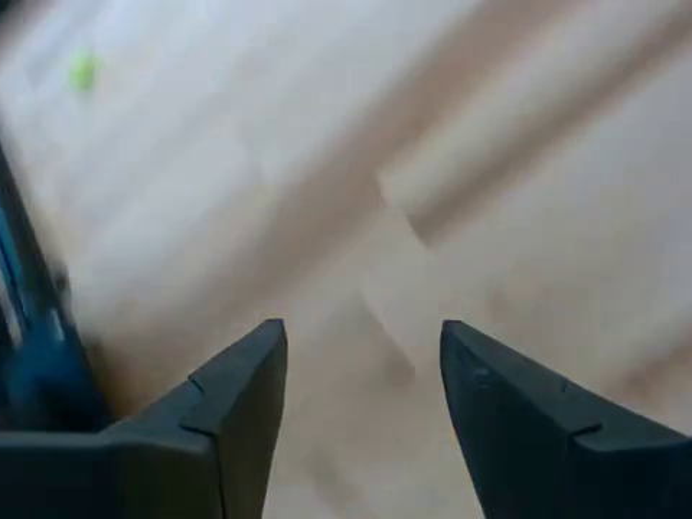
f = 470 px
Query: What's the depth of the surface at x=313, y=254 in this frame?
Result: About 24.8 centimetres
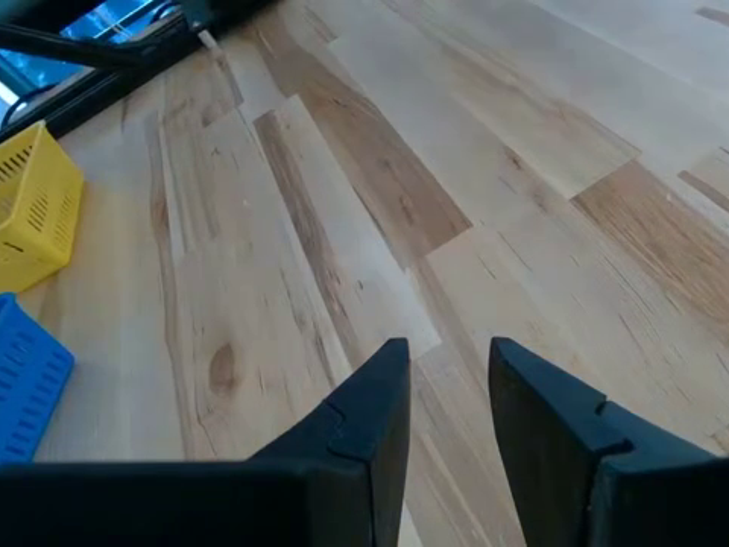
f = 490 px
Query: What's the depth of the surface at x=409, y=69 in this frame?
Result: About 36.3 centimetres
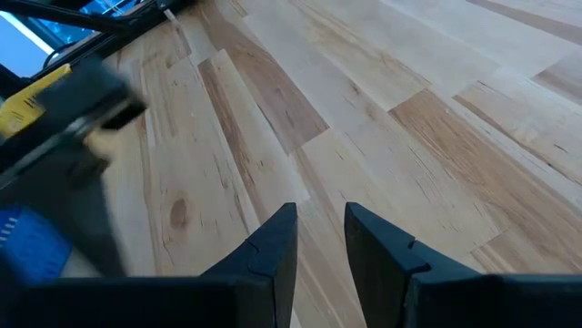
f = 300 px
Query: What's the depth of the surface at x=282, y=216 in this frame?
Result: About 9.2 centimetres
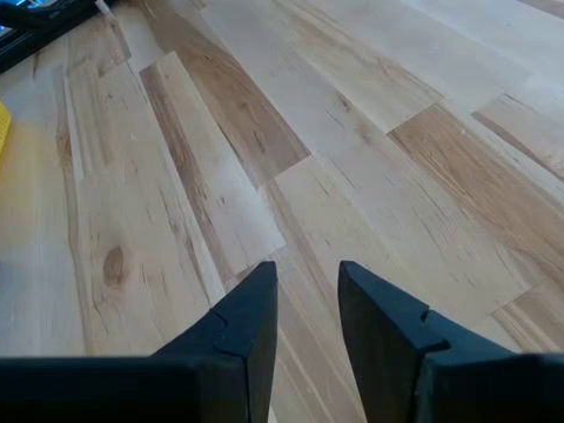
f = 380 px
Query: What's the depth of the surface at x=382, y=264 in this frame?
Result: About 19.6 centimetres
